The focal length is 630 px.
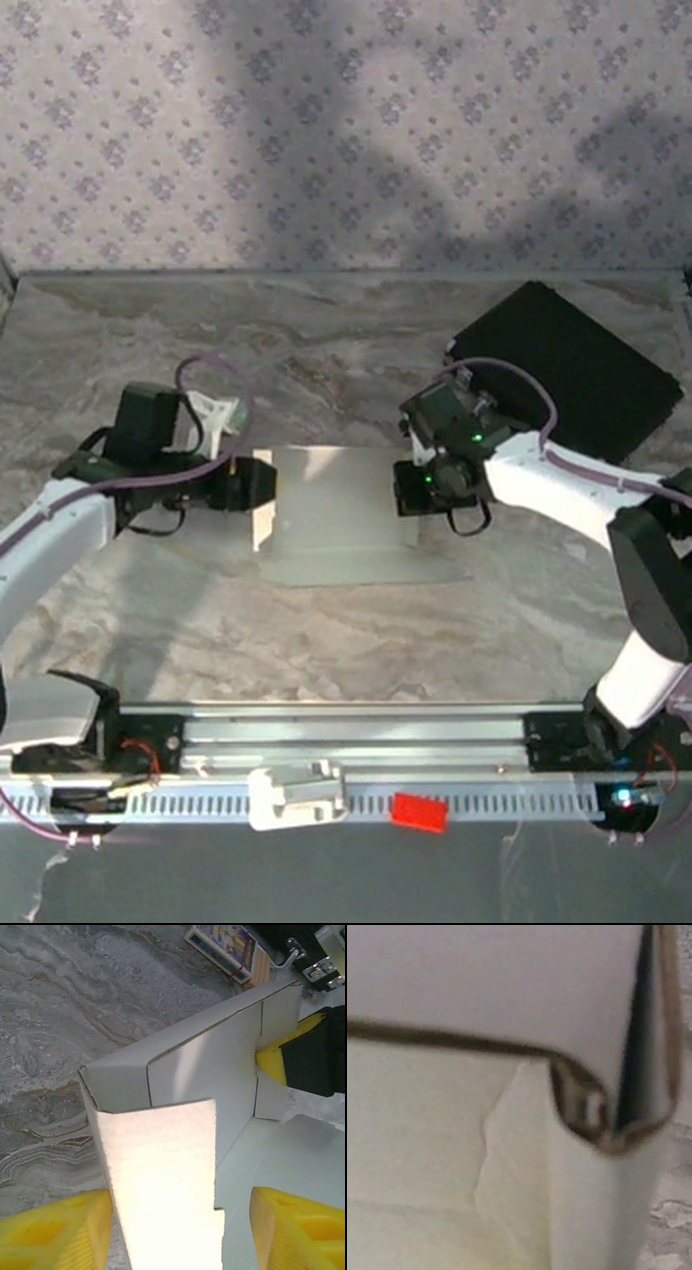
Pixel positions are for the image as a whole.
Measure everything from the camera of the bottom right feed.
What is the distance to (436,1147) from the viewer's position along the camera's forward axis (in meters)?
0.120

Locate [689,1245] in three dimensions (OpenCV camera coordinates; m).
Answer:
(0.036, 0.031, 0.131)

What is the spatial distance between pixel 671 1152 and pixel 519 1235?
3.6 centimetres

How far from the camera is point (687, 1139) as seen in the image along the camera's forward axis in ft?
0.421

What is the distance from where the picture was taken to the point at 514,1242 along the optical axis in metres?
0.125

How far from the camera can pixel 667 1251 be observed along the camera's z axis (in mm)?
133

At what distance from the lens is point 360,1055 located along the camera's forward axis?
0.116 m

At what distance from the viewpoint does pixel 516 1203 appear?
12.1 centimetres

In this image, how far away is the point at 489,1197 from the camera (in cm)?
12.2

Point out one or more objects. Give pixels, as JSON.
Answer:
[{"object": "paper box", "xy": [597, 1249]}]

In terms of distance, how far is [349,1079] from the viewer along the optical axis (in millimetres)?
118

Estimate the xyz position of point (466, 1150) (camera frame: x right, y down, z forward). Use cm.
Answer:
(-1.0, 1.0, 11.9)
